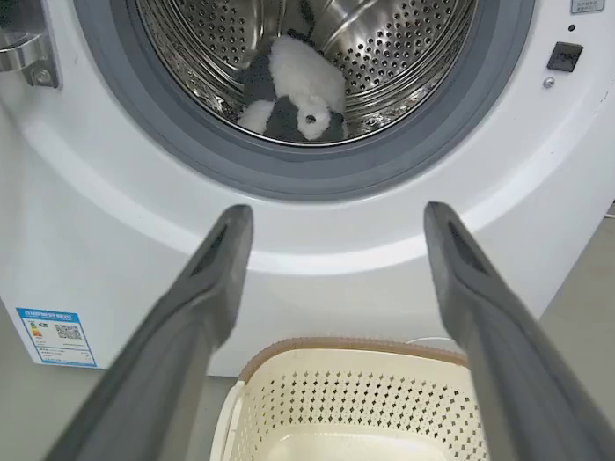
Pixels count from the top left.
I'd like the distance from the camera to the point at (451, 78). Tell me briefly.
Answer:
36.0 centimeters from the camera.
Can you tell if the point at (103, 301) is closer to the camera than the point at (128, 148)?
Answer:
nope
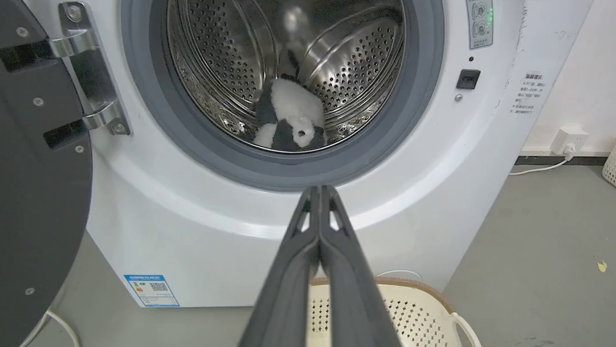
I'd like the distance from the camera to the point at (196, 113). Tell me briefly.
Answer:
40.4 centimeters from the camera.
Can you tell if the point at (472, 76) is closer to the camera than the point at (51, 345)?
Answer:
yep
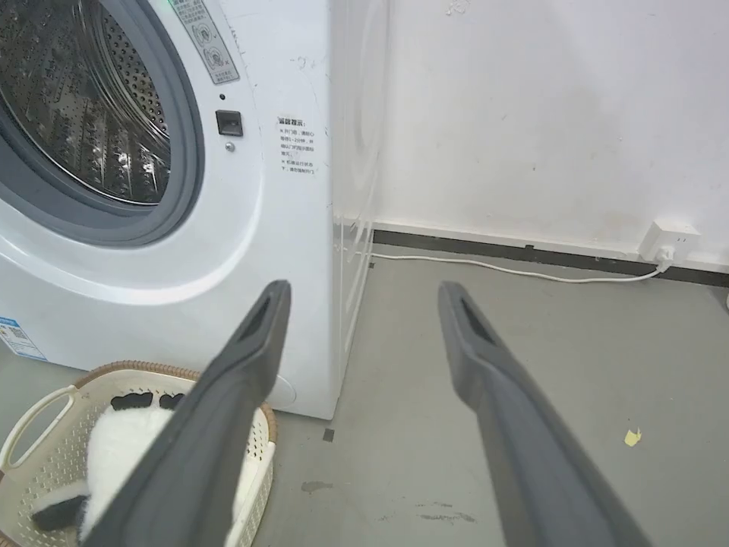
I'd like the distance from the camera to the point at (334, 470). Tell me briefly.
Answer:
56.1 centimeters from the camera.
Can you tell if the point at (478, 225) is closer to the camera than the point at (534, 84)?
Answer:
nope
